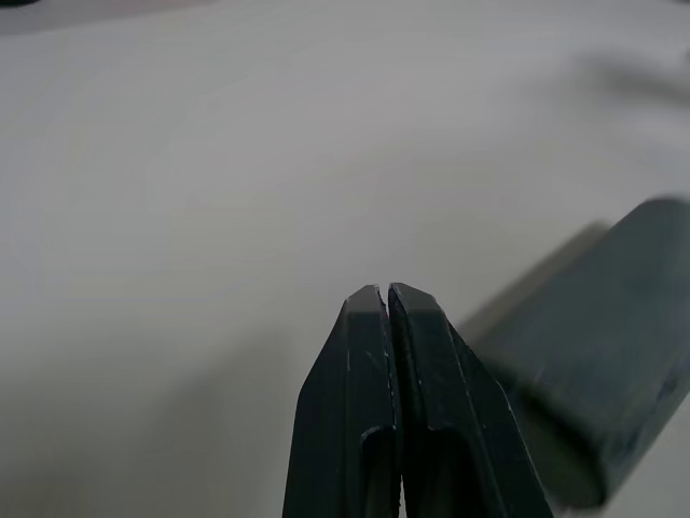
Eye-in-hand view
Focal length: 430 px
distance from camera to the surface at (x=430, y=412) ... 5.8 cm
the surface at (x=349, y=311) ↔ the surface at (x=371, y=359) distance ... 1.3 cm
range the surface at (x=392, y=297) to the surface at (x=447, y=394) ... 2.7 cm
the surface at (x=371, y=359) camera range ... 6.6 cm
Distance (the surface at (x=348, y=355), the surface at (x=536, y=484)) ... 3.0 cm
viewer distance to the surface at (x=392, y=297) ... 8.5 cm
depth reading for the surface at (x=447, y=394) ... 6.1 cm
